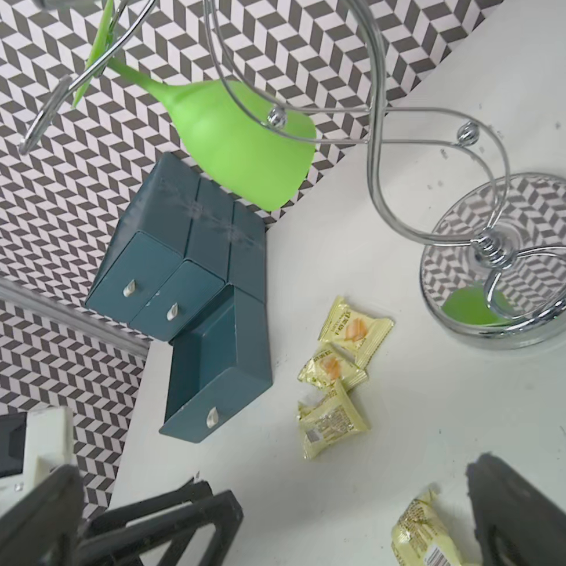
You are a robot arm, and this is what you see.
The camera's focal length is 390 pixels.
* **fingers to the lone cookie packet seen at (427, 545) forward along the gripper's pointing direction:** 3 in.
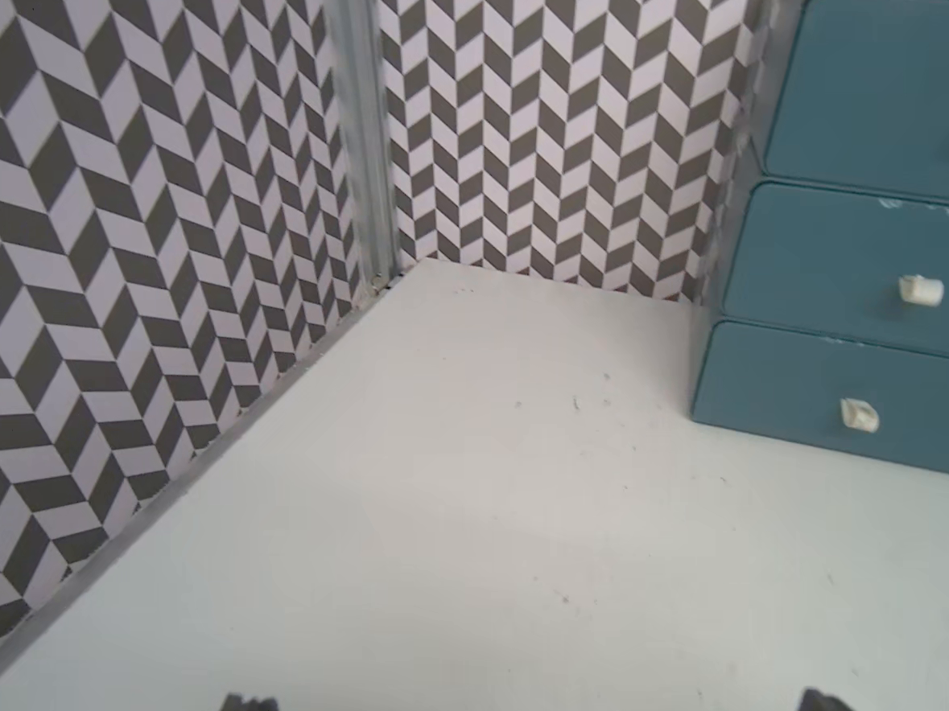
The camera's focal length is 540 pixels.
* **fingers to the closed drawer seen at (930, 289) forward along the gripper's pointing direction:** 8 in.
